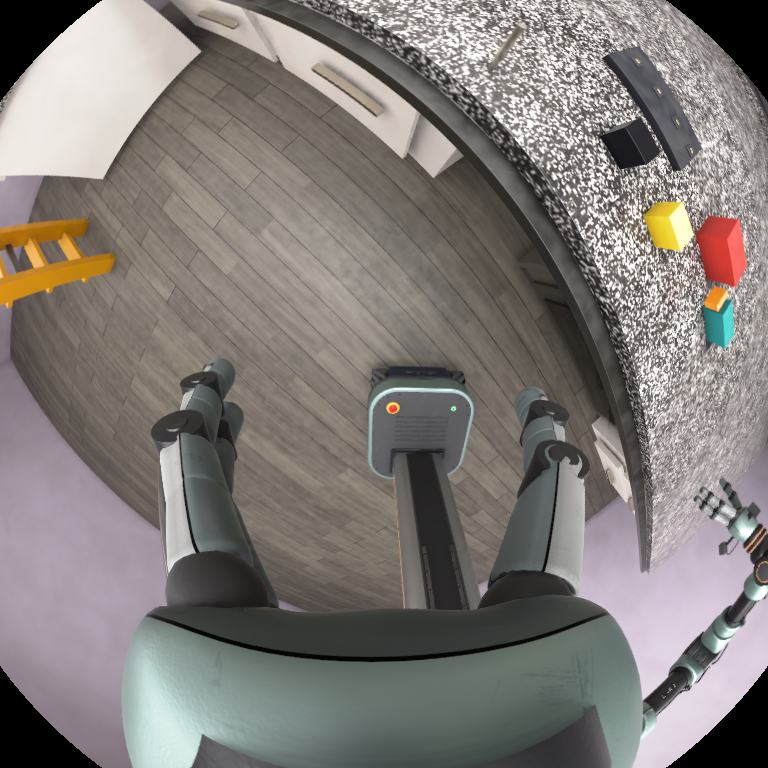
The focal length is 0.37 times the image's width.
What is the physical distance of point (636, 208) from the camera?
0.721 ft

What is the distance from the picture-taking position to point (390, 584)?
2.176 meters

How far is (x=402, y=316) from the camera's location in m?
1.182

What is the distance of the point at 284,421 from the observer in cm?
138.8

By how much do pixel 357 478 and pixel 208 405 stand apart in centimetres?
157.2

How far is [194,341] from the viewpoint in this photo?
118.8 cm

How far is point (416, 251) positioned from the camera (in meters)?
1.066

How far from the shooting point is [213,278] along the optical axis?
1.069 m

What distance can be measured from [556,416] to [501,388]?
134.2cm

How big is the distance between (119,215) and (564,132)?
182.9cm

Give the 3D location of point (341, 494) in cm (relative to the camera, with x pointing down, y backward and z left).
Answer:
(66.0, -161.7, 25.4)

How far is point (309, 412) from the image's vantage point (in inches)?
53.88

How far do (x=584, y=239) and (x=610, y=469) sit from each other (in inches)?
67.99

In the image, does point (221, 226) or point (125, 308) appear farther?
point (125, 308)

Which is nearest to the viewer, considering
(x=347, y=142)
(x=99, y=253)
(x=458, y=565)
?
(x=458, y=565)

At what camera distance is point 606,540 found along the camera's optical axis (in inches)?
66.01

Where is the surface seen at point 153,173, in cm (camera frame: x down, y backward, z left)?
(-102.3, -79.8, 112.1)

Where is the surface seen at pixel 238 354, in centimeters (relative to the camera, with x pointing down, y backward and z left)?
(-13.9, -122.8, 68.4)

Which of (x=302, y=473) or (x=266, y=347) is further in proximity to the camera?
(x=302, y=473)

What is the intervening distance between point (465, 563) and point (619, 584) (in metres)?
2.039

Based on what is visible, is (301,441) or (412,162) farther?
(301,441)

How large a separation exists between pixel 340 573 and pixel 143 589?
1837mm

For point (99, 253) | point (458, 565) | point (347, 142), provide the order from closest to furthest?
point (458, 565)
point (347, 142)
point (99, 253)
